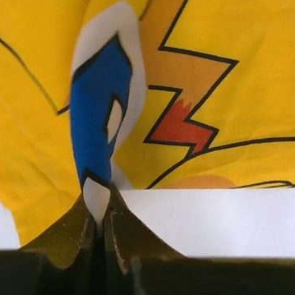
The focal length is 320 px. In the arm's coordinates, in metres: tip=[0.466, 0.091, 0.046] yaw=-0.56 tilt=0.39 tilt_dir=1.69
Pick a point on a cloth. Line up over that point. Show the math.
Cloth: at (258, 66)
Where the gripper would land: (112, 159)
Offset right in the image ≈ 0.058 m
Offset up in the image ≈ 0.054 m
Image right, in the arm's axes = (cos(yaw), sin(yaw)) = (cos(-0.56), sin(-0.56)) = (0.847, -0.531)
Image up, in the arm's axes = (-sin(yaw), cos(yaw)) = (0.531, 0.847)
Move = offset right × image right + offset up × image up = 0.058 × (0.847, -0.531) + 0.054 × (0.531, 0.847) = (0.078, 0.015) m
Goal = tip + move = (0.466, 0.091) + (0.078, 0.015) = (0.544, 0.106) m
Length of the move = √(0.078² + 0.015²) = 0.079 m
Lined up before moving (within 0.02 m)? 0.079 ≥ 0.02, so no
